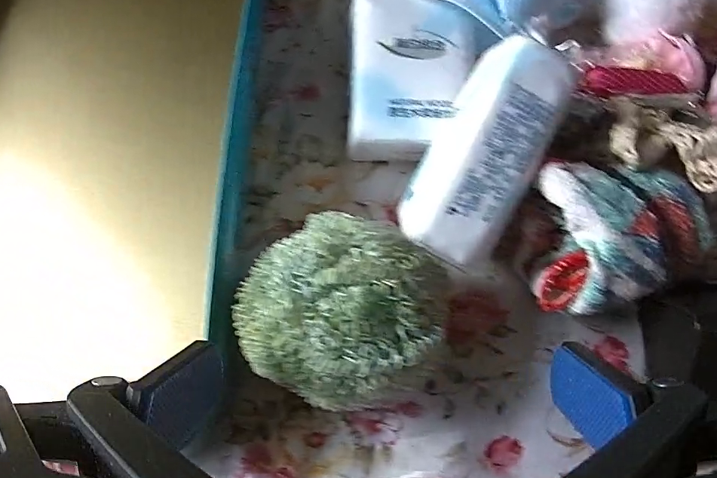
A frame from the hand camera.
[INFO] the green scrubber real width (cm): 6.4
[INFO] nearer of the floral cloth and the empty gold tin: floral cloth
